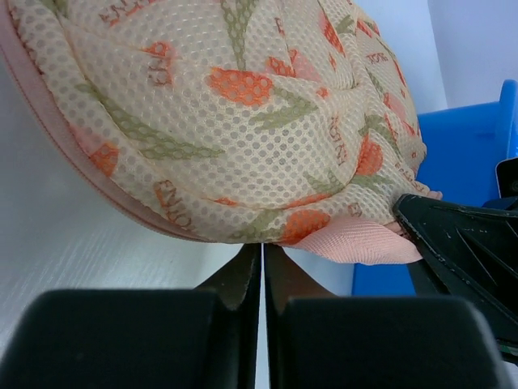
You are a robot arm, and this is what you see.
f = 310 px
fingertips → the blue bin seen at (468, 139) ... 23.4 cm.
